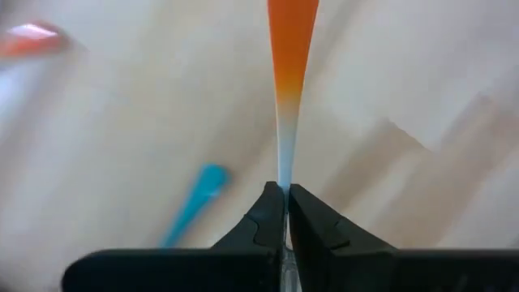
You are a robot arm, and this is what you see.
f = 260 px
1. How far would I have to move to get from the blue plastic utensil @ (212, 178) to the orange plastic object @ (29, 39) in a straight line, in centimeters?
~16.4 cm
